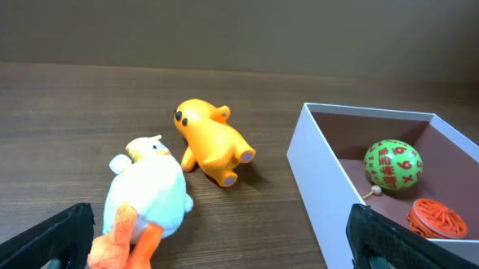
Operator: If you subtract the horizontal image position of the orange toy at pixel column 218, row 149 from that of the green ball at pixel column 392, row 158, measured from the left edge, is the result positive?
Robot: yes
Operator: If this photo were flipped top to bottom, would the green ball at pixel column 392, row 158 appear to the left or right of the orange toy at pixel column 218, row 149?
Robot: right
